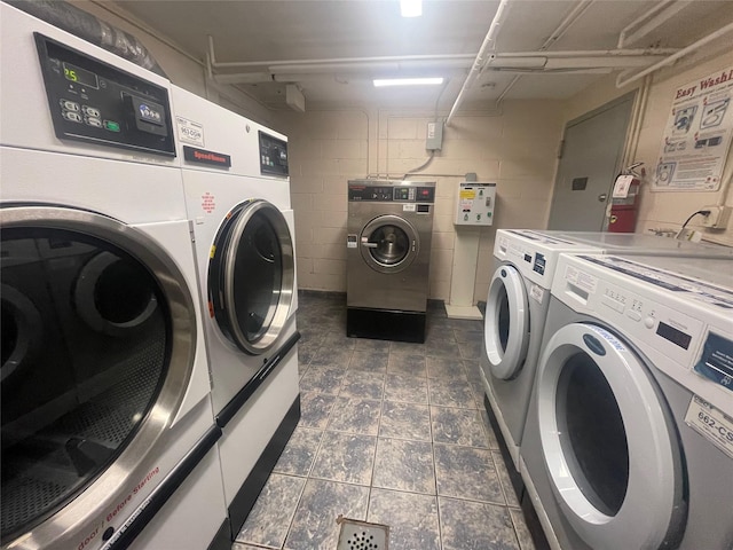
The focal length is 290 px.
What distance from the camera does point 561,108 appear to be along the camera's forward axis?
2773 millimetres

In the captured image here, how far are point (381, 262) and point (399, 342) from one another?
0.75 m

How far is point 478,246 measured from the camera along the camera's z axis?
3.17 meters

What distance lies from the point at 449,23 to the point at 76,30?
1750mm

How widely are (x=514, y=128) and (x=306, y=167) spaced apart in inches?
86.3

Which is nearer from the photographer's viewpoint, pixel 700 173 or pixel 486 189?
pixel 700 173

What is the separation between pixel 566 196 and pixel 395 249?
1703 mm

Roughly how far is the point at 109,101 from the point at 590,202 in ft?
9.73

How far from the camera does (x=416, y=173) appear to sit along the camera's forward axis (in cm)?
306

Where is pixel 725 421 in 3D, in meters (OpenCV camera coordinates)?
(0.56, 0.23, 0.45)

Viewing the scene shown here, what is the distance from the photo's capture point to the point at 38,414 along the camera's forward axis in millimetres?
567

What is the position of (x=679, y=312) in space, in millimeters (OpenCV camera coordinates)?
(588, 70, 539)

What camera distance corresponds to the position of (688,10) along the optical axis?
4.74 ft

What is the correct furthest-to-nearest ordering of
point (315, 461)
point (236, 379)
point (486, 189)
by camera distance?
point (486, 189), point (315, 461), point (236, 379)

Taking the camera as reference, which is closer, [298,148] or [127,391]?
[127,391]

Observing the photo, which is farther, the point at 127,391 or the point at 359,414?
the point at 359,414

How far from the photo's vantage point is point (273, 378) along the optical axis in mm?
1317

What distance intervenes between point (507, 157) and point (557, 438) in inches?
109

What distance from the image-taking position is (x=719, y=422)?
460mm

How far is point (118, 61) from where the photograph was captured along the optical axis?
22.5 inches

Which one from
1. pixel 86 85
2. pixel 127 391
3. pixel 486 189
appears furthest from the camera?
pixel 486 189

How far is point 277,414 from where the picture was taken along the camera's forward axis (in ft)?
4.54

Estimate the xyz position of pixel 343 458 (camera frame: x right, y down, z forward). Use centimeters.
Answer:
(-12, 93, 145)
